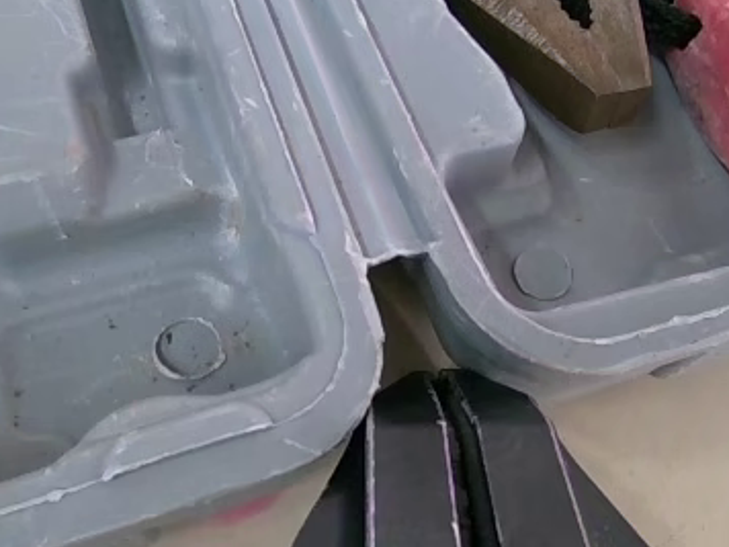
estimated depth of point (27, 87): 0.10 metres.
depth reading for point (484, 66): 0.11 metres.
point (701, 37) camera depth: 0.12 metres.
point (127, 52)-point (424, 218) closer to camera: Point (424, 218).
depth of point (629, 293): 0.09 metres.
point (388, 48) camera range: 0.11 metres.
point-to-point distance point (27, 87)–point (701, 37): 0.09 metres.
